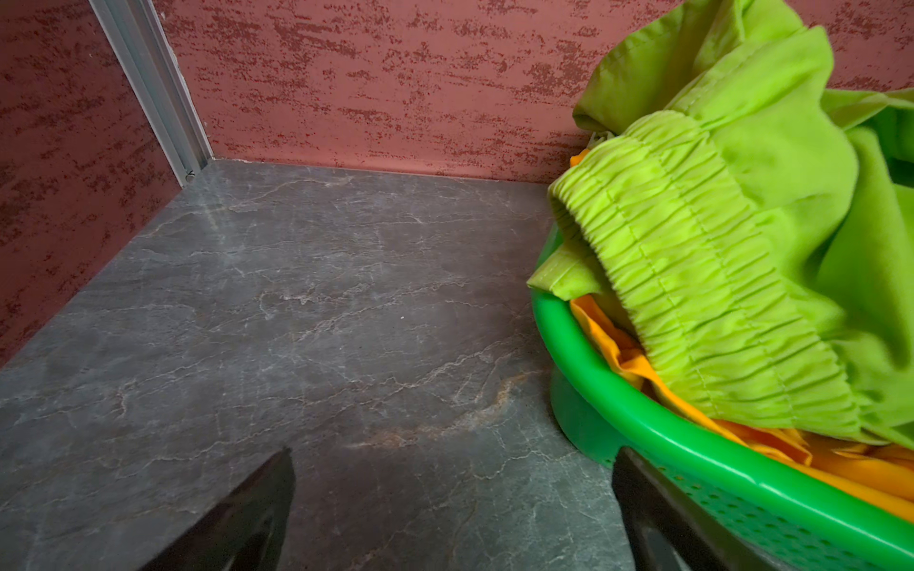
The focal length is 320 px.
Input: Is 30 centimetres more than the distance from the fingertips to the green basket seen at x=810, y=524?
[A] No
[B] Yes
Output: B
